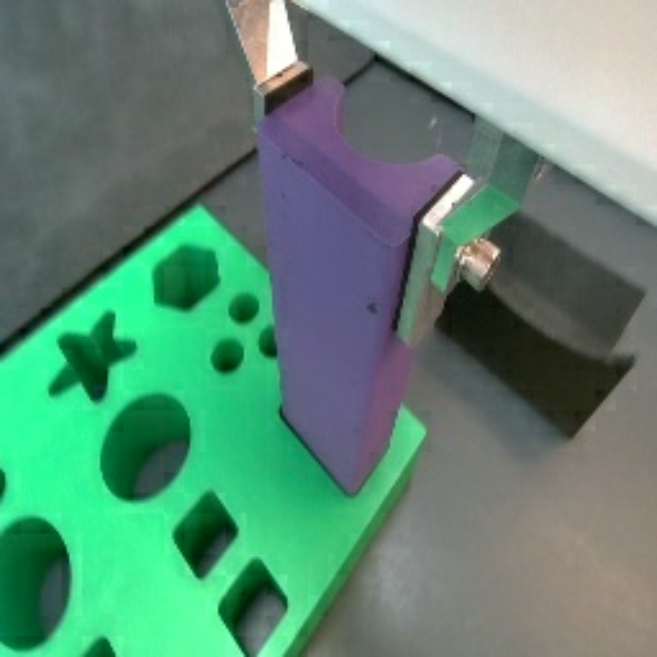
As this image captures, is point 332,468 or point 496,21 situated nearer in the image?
point 496,21

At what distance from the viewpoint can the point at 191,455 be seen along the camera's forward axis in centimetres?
23.4

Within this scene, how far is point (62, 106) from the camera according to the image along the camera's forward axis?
0.346 meters

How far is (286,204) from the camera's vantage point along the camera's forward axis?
0.436 feet

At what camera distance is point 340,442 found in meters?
0.191

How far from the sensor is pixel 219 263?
0.305 metres

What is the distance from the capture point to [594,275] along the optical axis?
323mm

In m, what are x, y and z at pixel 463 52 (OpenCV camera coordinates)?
(0.025, -0.036, 0.069)

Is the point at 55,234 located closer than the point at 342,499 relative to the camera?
No

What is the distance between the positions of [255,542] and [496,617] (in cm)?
14.9

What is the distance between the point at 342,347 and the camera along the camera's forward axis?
5.81 inches

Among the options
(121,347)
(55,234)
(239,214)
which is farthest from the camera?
(239,214)

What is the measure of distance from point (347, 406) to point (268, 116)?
0.290 feet

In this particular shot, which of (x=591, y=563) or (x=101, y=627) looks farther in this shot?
(x=591, y=563)

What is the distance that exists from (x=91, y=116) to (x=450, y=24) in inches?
15.06

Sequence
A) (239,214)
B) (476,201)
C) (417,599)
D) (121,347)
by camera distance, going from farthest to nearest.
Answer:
1. (239,214)
2. (121,347)
3. (417,599)
4. (476,201)

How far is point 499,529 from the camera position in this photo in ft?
0.859

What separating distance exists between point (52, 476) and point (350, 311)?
0.201 metres

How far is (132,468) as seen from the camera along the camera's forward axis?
26.7 centimetres

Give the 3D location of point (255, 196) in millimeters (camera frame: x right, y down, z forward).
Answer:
(-68, -105, 417)

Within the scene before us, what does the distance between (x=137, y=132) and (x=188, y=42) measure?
0.092m

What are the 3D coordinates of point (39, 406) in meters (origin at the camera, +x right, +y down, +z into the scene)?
(-0.176, 0.035, 0.249)

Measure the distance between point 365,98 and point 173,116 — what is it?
236 mm
